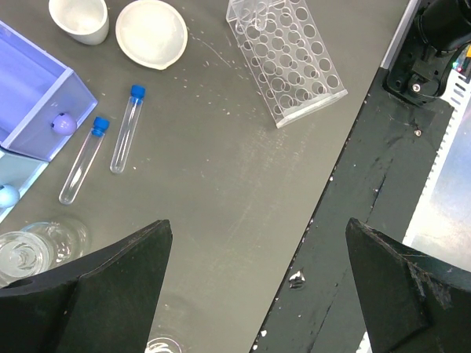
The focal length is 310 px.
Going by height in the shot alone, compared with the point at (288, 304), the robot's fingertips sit higher.
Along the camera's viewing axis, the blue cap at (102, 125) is 29 cm out.
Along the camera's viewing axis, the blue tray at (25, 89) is 28 cm out.
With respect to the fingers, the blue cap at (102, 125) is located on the left.
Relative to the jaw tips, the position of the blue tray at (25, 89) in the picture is higher.
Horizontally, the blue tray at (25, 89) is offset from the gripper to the left.
